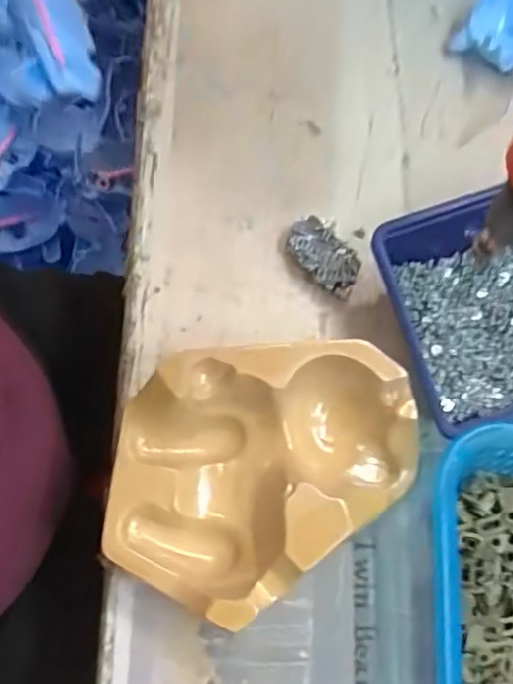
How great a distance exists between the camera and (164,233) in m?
0.463

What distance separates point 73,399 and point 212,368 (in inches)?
9.46

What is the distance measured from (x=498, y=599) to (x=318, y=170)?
0.323m

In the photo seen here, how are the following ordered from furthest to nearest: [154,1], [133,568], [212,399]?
[154,1], [212,399], [133,568]

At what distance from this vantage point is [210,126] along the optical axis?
512 mm

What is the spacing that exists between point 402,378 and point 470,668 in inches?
6.88

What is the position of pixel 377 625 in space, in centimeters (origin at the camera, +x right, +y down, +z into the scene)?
(7.7, 18.0, 36.9)

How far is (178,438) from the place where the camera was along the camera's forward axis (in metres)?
0.377

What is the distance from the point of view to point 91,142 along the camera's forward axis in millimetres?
777

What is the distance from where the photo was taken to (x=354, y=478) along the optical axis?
379mm

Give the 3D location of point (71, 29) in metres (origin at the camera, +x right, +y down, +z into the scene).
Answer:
(-0.132, -0.214, 0.504)

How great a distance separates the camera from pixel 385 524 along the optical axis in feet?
1.289

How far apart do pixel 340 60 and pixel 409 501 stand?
342 millimetres

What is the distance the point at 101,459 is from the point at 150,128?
10.67 inches

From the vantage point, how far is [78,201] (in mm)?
784

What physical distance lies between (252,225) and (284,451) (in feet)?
0.580

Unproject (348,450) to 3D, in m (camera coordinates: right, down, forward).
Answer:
(0.057, 0.069, 0.382)

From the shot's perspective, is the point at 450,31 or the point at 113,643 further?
the point at 450,31

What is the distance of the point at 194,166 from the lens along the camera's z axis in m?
0.494

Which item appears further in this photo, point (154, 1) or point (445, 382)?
point (154, 1)

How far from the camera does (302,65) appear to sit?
1.750 ft

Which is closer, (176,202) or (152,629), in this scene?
(152,629)

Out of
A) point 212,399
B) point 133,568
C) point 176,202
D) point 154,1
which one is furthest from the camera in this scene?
point 154,1
